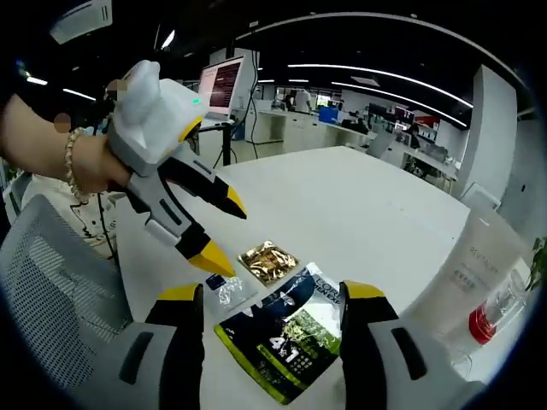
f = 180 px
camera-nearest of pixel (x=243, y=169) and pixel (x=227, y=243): pixel (x=227, y=243)
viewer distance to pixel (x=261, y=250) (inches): 10.6
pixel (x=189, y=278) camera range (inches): 8.3
